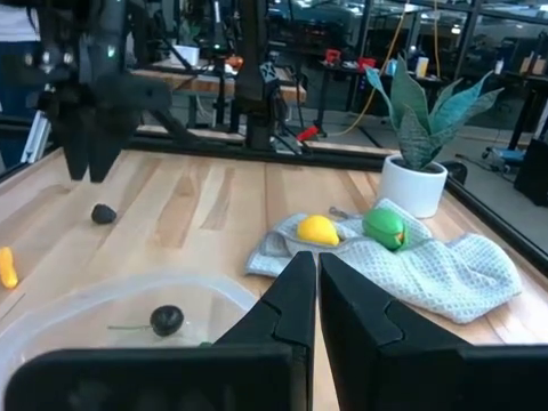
A horizontal line sweeps up the photo from the bottom edge. Which of the yellow lemon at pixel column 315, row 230 or the dark berry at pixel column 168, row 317 does it touch first? the dark berry
After exchanging the positions of the yellow lemon and the dark berry, would the camera see the dark berry as the more distant of the two? yes
In a Ken Burns effect going from the dark berry to the yellow lemon, does the view drift right or left? right
If the dark berry slid steadily leftward across the picture while the yellow lemon stayed put, would their side-to-side gap shrink at first? no
I want a half-size crop that excludes the part of the grey cloth at pixel column 454, row 277. Which half do I discard, left or right? right
If you index the photo as a matrix with rows counted from the top, does the dark berry sit in an earlier row than the yellow lemon? no
